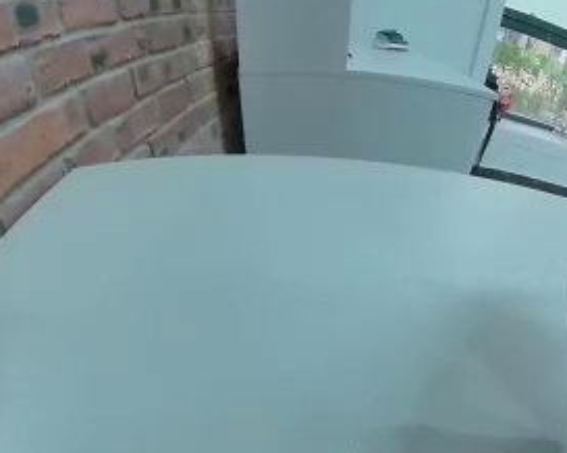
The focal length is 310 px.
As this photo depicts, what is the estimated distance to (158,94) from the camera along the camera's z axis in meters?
0.559

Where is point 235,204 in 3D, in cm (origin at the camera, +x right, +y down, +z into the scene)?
(-3.6, -1.7, 25.3)

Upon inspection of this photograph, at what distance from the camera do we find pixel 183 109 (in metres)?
0.659

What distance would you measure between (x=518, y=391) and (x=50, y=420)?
0.225 meters

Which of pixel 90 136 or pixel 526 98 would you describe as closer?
pixel 90 136

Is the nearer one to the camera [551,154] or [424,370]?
[424,370]

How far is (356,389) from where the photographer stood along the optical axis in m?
0.119

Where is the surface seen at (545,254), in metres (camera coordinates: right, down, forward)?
(0.196, 0.007, 0.195)

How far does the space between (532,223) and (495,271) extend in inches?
3.80

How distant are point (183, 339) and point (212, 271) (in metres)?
0.051

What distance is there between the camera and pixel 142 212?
256mm

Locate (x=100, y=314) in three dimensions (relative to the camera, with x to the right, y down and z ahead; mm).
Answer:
(-106, 44, 168)

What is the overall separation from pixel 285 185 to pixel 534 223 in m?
0.217

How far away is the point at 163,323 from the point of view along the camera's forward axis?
0.521ft

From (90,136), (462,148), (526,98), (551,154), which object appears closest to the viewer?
(90,136)

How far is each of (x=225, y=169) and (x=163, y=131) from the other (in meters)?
0.342

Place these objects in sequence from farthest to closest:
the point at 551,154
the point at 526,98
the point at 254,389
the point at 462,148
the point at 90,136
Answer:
the point at 526,98, the point at 551,154, the point at 462,148, the point at 90,136, the point at 254,389

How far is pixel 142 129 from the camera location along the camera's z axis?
51.6 cm

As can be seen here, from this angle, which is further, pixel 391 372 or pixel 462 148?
pixel 462 148

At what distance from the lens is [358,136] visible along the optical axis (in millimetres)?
796

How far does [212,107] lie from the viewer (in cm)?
81.1

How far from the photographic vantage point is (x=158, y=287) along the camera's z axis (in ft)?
0.595

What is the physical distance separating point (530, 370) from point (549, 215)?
0.650 feet
